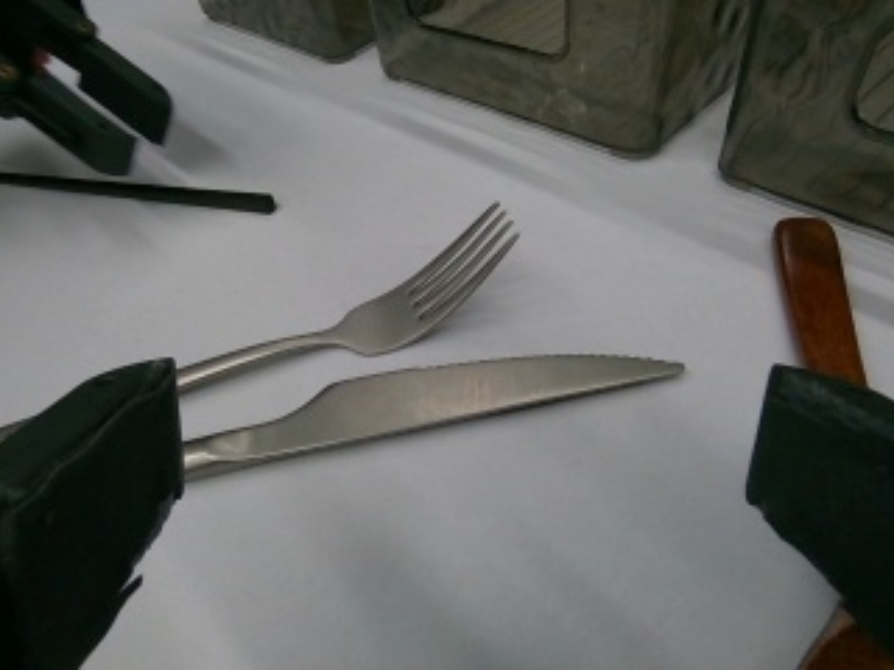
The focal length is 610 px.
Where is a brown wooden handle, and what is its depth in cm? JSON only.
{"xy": [819, 316], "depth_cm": 15.9}
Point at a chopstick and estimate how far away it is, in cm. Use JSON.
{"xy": [238, 202], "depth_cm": 25.1}
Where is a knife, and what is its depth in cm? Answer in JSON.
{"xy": [417, 397], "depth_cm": 16.9}
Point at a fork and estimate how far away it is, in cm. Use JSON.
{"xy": [386, 322], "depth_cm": 19.1}
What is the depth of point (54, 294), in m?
0.24
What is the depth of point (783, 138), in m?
0.18
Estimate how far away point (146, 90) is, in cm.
24.3
